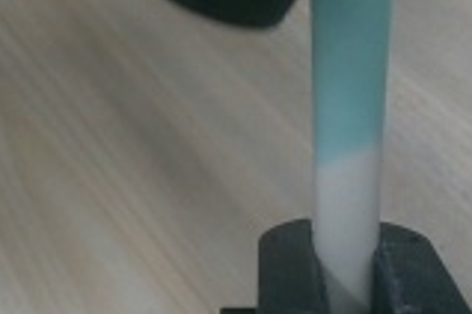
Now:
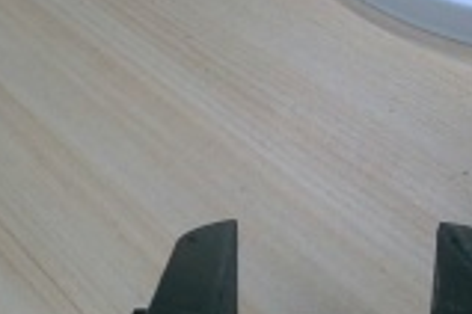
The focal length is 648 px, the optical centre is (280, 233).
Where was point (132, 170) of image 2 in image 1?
[311, 204]
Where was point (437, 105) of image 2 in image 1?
out of view
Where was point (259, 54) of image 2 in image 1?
[461, 86]
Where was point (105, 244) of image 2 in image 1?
hidden
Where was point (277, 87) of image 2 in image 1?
out of view
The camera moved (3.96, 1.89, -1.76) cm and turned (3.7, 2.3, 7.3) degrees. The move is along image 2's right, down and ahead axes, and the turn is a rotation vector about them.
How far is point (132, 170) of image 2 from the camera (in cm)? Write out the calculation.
Match in image 1: (311, 204)
Lens distortion: small
With the camera's turn undone = (311, 204) rotated by (-3.7, -2.3, -7.3) degrees = (284, 244)
Parallax in x = 284 - 132 = 152 px
Pixels from centre = 284 - 280 = 4 px
Depth = (focal length * move right - pixels from centre * move ahead) / parallax = (648 * 3.96 - 4 * (-1.76)) / 152 = (2566.08 - (-7.04)) / 152 = 2573.12 / 152 = 16.9 cm
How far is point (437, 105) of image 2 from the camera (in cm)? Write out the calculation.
Match in image 1: out of view, so can't triangulate
Estimated depth ≈ 16.1 cm
